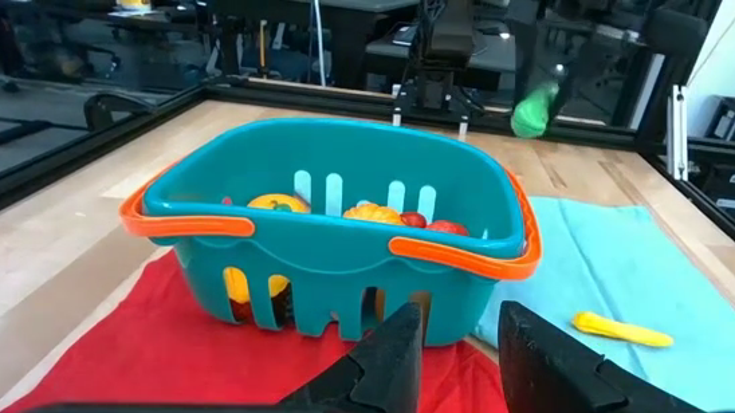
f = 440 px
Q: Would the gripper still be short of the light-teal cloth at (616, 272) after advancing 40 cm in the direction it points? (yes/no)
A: no
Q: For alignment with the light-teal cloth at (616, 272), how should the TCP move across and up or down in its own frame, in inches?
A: 6.5 in right and 4.0 in down
